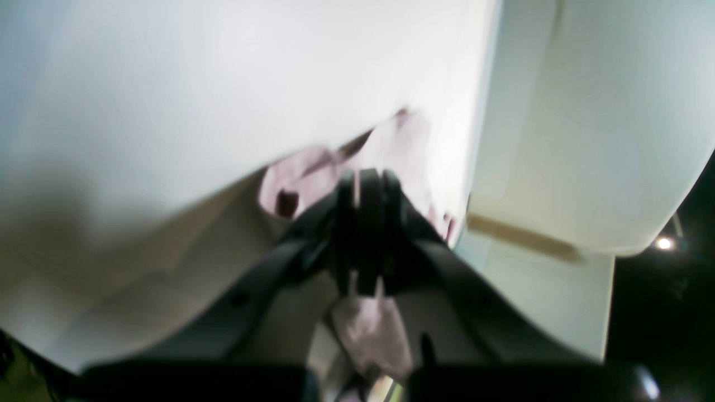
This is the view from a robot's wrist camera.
[INFO] nearer the camera, the spot at <185, 170> or the spot at <382, 32>: The spot at <185, 170>.
[INFO] distance camera to the spot at <699, 77>: 51 cm.
[INFO] dist the spot at <49, 319> to the spot at <124, 122>: 8 cm.
[INFO] camera range to the spot at <444, 197>: 63 cm.
[INFO] direct distance the spot at <699, 77>–the spot at <444, 197>: 47 cm.
